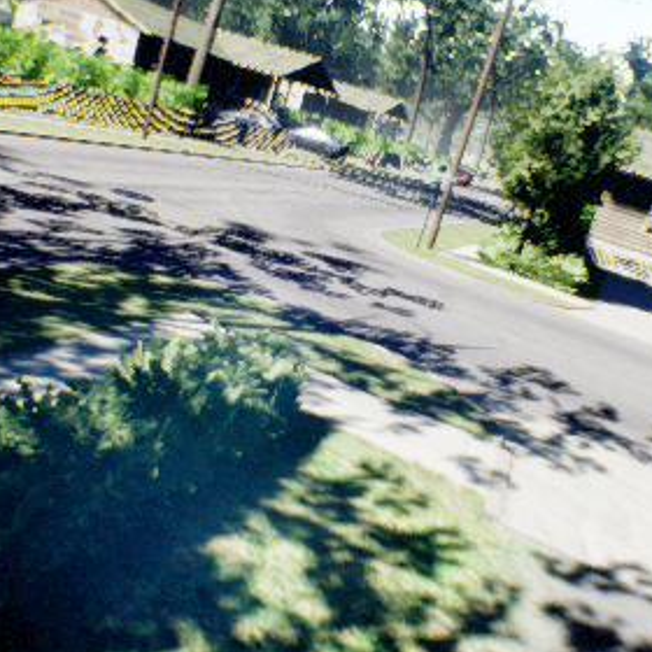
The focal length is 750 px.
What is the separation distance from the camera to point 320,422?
7725mm

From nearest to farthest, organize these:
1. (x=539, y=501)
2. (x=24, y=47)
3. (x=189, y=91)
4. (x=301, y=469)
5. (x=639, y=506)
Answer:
(x=301, y=469)
(x=539, y=501)
(x=639, y=506)
(x=189, y=91)
(x=24, y=47)

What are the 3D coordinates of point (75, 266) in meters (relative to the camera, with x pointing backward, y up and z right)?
(-10.24, 0.85, -3.40)

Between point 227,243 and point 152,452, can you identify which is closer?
point 152,452

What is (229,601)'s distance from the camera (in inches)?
195

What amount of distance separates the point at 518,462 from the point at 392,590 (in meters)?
3.27

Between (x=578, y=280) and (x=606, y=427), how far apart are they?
12.0m

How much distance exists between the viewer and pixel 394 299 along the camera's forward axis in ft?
47.9

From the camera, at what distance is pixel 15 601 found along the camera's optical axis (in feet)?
13.7

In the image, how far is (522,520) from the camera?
7200 mm

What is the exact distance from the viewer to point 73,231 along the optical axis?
40.2 ft

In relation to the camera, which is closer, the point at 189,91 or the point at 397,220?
the point at 397,220

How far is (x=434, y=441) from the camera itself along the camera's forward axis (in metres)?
8.16

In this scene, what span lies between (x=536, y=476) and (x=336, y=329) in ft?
12.8

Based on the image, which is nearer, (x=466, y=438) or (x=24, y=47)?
(x=466, y=438)

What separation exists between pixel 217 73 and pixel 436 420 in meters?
52.0

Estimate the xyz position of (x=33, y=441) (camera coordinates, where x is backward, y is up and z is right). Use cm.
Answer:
(-469, -67, -177)

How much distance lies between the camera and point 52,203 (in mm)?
13702

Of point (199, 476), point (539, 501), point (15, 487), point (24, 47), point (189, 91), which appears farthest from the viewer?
point (24, 47)

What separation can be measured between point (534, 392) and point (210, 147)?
23.7 meters

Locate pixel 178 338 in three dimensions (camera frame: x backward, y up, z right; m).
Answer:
(-6.40, -0.08, -1.24)

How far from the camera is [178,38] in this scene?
160 ft

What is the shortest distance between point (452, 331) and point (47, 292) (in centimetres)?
717
